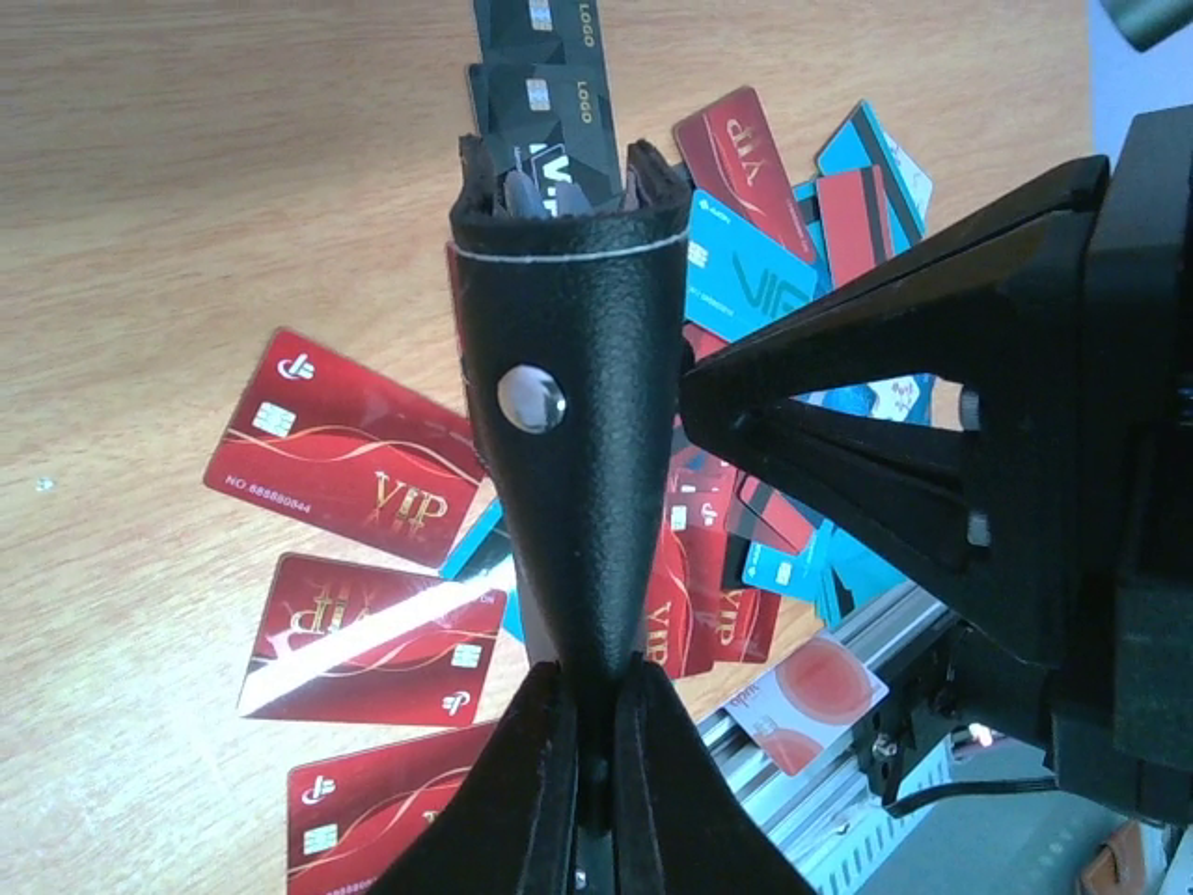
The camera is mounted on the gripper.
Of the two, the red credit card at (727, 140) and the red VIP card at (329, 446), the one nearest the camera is the red VIP card.
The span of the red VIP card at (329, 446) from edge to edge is 2.1 in.
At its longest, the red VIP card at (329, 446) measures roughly 3.3 in.
